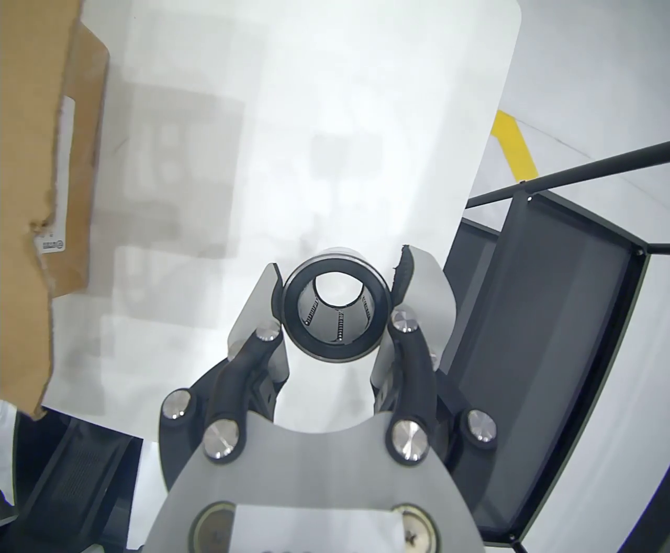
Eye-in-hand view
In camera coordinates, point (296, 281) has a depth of 11.2cm.
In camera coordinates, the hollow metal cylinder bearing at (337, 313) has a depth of 12.8cm.
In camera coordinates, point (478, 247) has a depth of 83.4cm.
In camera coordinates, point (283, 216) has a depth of 24.6cm.
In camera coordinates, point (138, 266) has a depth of 24.4cm.
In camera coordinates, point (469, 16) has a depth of 23.1cm.
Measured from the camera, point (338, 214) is 24.9cm away.
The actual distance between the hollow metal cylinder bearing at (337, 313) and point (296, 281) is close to 3.0cm.
